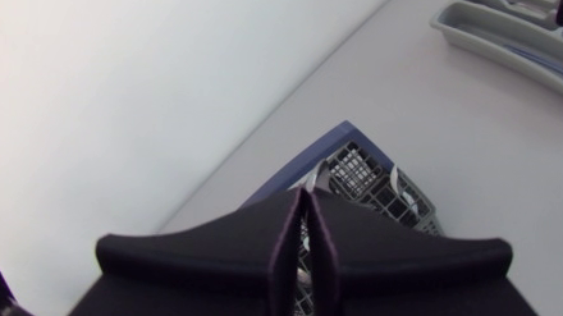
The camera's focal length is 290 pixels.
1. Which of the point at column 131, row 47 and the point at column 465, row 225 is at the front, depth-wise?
point at column 465, row 225
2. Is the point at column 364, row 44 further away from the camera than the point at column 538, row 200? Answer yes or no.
yes
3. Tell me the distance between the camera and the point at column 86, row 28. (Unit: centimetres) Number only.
46.1
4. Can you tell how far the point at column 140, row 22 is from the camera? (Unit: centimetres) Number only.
50.5
